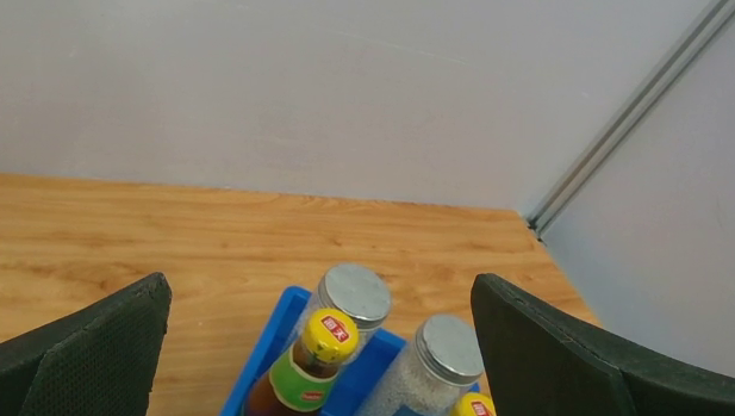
For this image, is the spot at pixel (22, 210) less than 900 mm away from the camera? -> Yes.
Check if the spot at pixel (247, 327) is closer to camera than the spot at pixel (303, 345). -> No.
How far is the spot at pixel (472, 5) to the spot at pixel (271, 7)? -> Around 236 mm.
Looking at this photo, what's the depth of the spot at pixel (271, 7)? -> Around 512 mm.
which one closer to camera, the spot at pixel (472, 5) or the spot at pixel (581, 269)? -> The spot at pixel (472, 5).
Say the depth of the spot at pixel (707, 37). -> Around 751 mm.
Using depth, how far is the spot at pixel (707, 37) from the spot at pixel (303, 345)? -> Around 748 mm.
